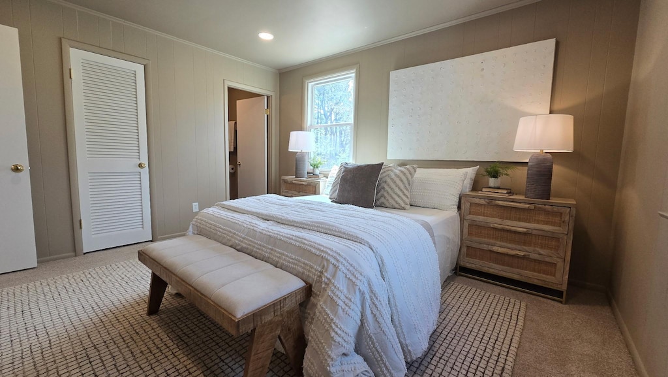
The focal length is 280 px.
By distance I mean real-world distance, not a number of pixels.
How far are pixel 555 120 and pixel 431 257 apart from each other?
1.38m

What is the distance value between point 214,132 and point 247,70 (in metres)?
1.07

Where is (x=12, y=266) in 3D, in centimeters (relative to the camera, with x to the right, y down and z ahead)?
(-283, 68, 247)

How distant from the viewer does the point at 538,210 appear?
2.12 metres

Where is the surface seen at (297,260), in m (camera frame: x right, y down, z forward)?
(-0.18, 0.36, 1.39)

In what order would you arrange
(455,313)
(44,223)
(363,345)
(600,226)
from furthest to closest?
(44,223), (600,226), (455,313), (363,345)

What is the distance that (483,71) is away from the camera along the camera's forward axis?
2674 millimetres

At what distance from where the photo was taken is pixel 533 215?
2.14m

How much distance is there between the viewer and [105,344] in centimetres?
155

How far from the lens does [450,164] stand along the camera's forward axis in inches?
115

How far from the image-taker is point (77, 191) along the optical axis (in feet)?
9.34

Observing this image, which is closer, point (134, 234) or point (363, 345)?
point (363, 345)

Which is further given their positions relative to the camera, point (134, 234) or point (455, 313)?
point (134, 234)

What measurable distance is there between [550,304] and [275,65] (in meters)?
4.32

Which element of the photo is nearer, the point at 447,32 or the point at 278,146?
the point at 447,32

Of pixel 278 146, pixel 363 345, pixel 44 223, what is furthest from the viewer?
pixel 278 146

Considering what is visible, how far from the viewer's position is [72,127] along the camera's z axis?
109 inches

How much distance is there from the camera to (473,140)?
2.75 metres

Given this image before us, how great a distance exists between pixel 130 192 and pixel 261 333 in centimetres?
295

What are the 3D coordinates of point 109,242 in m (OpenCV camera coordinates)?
(-2.48, 0.59, 3.10)

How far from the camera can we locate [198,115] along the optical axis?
373 centimetres

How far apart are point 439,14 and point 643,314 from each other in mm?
2676

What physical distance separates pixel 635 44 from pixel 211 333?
3.51m
